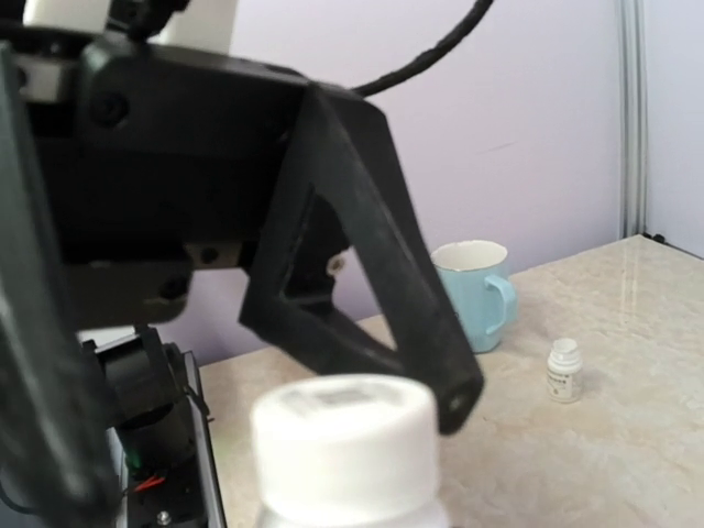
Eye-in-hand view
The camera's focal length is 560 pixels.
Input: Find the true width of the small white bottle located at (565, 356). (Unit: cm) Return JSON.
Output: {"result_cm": 3.1}
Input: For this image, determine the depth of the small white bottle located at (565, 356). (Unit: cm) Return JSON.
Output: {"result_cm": 50.0}
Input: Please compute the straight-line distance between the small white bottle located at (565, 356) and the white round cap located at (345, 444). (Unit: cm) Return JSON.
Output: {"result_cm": 48.6}
